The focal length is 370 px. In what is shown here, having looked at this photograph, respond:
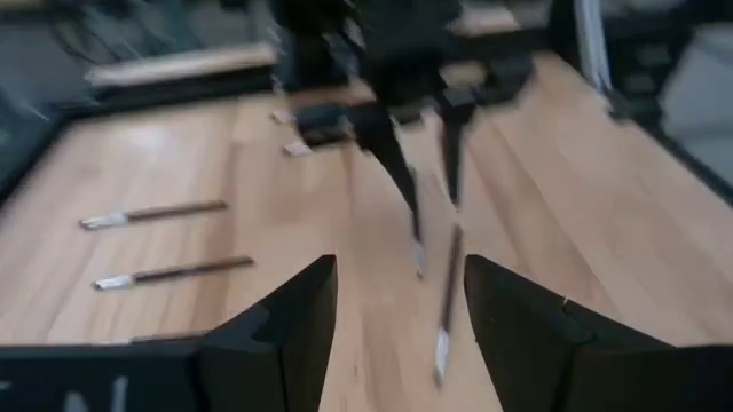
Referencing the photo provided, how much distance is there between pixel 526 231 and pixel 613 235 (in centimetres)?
7.1

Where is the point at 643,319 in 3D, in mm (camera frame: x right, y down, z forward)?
(193, 78, 259)

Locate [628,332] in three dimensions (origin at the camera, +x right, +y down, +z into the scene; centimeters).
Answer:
(4.3, 2.1, 6.2)

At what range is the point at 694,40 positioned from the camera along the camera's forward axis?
21.52 inches

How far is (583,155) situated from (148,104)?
57.0 cm

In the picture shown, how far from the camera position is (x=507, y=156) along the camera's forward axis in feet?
1.297

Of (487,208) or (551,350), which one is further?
(487,208)

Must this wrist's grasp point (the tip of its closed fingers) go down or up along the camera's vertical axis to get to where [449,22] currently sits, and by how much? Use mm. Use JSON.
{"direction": "up", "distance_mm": 131}

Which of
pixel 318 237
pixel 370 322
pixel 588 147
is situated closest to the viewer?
pixel 370 322

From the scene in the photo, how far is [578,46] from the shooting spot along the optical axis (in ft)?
1.649

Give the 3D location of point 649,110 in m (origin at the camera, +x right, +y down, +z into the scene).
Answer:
(0.317, -0.112, 0.415)

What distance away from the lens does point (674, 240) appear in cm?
30.3

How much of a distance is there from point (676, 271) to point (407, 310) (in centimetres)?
21.0

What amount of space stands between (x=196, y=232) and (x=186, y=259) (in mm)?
31

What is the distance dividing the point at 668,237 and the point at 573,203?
7.6 centimetres

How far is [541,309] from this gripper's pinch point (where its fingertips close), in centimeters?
4.6

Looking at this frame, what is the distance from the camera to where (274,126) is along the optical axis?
474mm

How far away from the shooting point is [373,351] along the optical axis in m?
0.261

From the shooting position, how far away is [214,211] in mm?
375

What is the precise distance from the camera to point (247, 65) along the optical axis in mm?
573

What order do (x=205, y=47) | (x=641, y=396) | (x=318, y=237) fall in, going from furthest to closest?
(x=205, y=47) → (x=318, y=237) → (x=641, y=396)

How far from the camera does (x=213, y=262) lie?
0.329 m

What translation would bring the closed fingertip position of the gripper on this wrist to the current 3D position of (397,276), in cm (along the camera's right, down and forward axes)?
(1.3, 3.6, 19.3)

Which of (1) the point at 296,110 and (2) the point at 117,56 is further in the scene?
(2) the point at 117,56

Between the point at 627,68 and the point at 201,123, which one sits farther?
the point at 627,68

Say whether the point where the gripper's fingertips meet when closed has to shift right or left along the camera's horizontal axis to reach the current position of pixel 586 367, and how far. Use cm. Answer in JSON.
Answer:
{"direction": "right", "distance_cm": 2.3}

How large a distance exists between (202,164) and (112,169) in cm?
11.1
